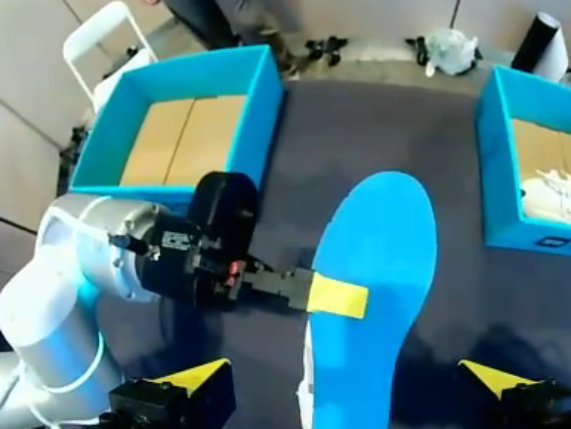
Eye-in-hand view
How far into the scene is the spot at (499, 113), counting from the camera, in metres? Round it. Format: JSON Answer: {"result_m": 0.40}
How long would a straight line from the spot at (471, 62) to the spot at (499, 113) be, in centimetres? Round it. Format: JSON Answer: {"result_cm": 142}
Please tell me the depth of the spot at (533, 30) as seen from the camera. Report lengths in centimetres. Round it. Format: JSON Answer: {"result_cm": 97}
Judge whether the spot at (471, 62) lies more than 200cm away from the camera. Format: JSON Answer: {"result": false}
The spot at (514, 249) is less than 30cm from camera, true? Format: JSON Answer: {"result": false}
